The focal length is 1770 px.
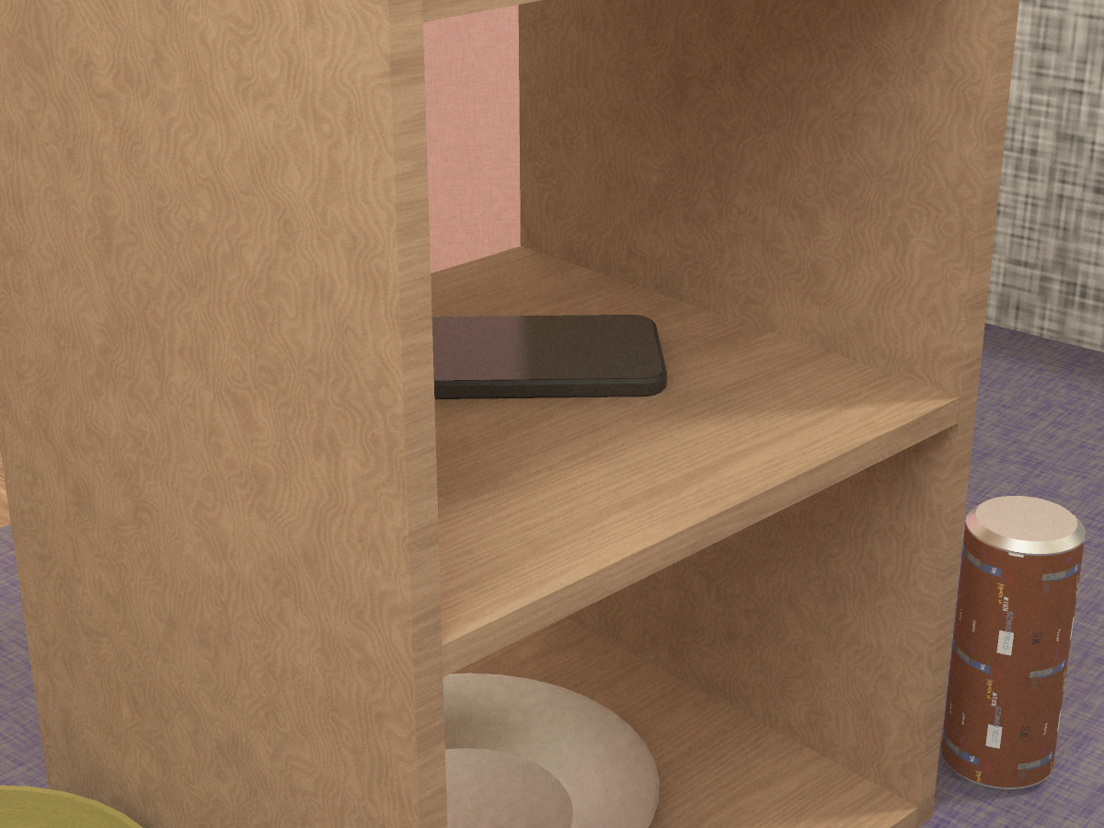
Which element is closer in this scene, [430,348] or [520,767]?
[430,348]

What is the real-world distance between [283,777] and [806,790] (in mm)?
292

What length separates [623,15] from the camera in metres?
0.801

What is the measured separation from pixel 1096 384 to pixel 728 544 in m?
0.540

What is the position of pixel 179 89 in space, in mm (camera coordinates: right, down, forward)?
(-115, -100, 545)

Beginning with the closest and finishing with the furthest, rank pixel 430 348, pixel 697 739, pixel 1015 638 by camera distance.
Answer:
1. pixel 430 348
2. pixel 1015 638
3. pixel 697 739

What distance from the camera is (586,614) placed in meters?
0.947

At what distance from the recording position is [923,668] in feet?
2.565

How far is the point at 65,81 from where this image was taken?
1.957 ft

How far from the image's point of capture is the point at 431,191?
10.188 feet

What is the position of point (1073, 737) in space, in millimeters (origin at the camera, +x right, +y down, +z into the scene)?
(259, 161, 879)

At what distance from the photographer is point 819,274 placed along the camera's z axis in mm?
761

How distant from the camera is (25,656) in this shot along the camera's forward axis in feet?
3.110

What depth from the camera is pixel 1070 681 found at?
0.925 metres

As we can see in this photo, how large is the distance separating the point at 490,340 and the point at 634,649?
23.8 centimetres

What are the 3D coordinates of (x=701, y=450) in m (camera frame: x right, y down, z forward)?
(0.057, 0.014, 0.678)

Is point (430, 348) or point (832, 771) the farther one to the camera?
point (832, 771)

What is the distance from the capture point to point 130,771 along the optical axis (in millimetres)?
722

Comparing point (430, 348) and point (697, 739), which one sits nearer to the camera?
point (430, 348)

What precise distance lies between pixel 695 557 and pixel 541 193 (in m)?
0.196

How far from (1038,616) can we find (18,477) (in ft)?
1.465

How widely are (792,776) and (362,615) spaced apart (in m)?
0.341

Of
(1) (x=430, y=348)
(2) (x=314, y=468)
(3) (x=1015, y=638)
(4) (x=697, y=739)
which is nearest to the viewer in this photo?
(1) (x=430, y=348)
